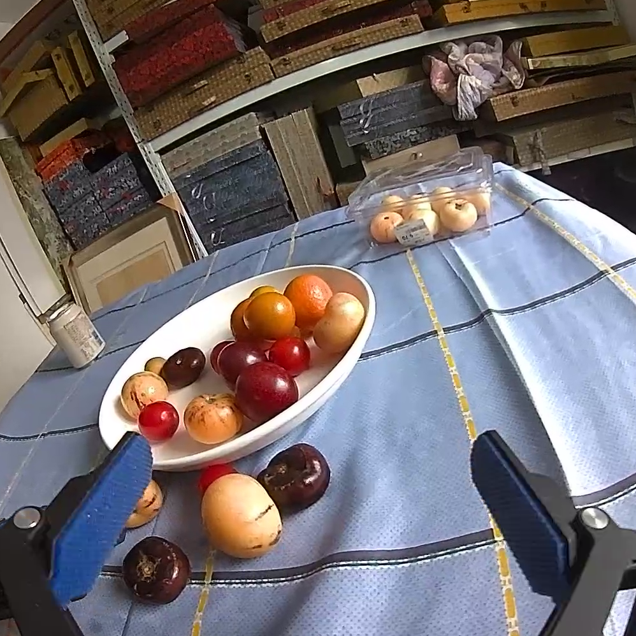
Width across the orange fruit at (268, 313), please. Give it in mm.
About 40 mm.

Estimate how far from the lens the orange fruit at (268, 313) is. Give it in mm.
About 295 mm.

